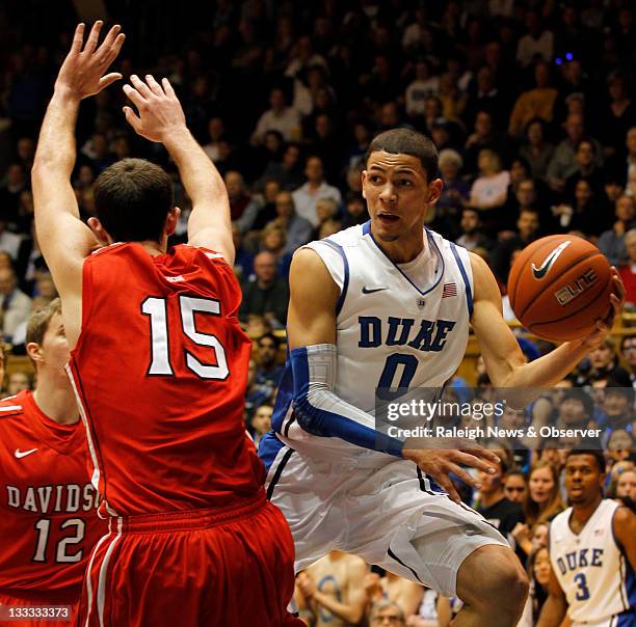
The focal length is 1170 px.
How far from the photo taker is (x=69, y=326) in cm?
370

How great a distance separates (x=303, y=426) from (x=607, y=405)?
162 inches

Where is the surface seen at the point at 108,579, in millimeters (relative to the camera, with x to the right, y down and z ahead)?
(-653, 831, 3645)

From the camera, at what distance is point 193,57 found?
53.6ft

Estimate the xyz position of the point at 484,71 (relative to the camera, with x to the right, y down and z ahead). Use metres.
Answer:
(1.89, -2.74, 13.21)

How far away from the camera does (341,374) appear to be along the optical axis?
4781 millimetres

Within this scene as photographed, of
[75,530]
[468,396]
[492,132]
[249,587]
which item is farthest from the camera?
[492,132]

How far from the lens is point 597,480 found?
7.37 metres

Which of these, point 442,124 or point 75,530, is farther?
point 442,124

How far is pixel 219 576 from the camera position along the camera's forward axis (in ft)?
11.9

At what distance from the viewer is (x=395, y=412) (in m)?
4.79

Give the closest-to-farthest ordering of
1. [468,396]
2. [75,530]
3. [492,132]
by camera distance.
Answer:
1. [75,530]
2. [468,396]
3. [492,132]

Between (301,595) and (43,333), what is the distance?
12.6 feet

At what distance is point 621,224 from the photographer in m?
10.6

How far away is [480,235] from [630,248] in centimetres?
165

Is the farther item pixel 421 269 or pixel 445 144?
pixel 445 144

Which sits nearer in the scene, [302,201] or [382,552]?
[382,552]

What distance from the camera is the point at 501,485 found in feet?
26.0

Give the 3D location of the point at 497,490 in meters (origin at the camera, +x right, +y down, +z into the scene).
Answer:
(1.21, 1.20, 7.88)

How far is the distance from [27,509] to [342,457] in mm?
1297

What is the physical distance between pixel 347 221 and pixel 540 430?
4445 mm

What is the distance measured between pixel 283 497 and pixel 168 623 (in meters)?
1.30

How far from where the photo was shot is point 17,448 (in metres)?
4.82
